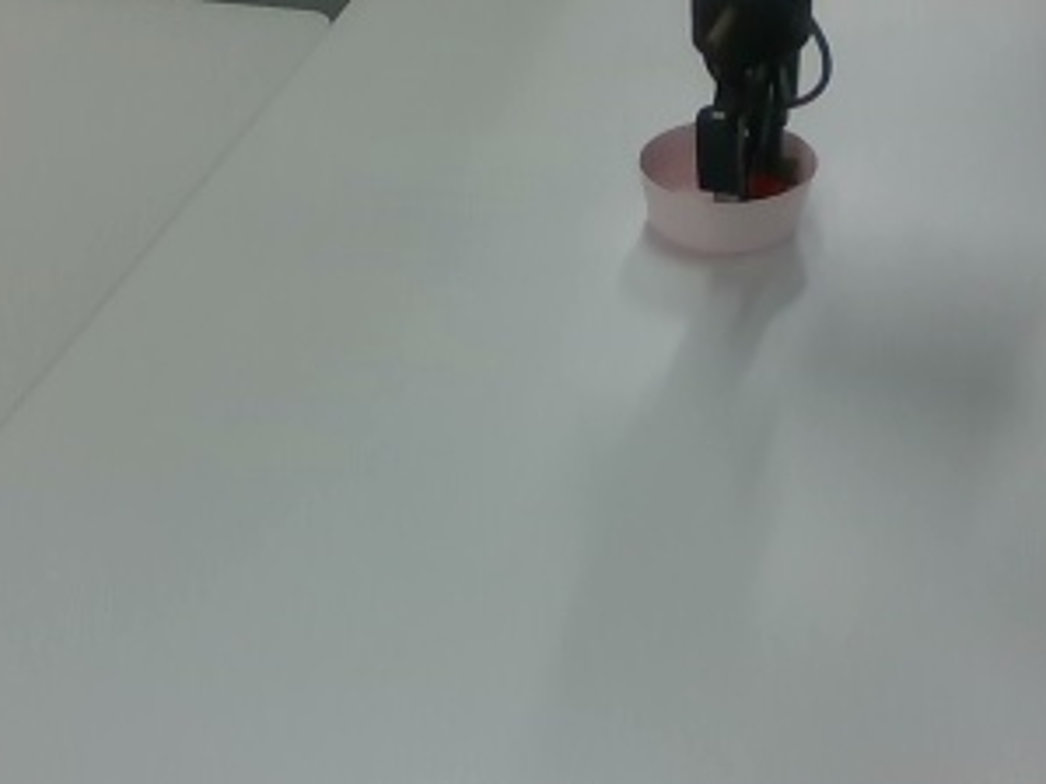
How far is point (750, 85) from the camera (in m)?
1.335
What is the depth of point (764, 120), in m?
1.355
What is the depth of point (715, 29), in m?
1.321
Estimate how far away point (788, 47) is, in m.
1.321
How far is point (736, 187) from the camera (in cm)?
135.1
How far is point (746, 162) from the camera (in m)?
1.365
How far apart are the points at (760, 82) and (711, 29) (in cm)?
5.3
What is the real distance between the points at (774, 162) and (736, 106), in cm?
11.7
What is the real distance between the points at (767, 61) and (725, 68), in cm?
2.6
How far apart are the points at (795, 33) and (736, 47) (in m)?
0.037
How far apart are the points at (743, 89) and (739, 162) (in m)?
0.045
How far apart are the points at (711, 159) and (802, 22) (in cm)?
9.8
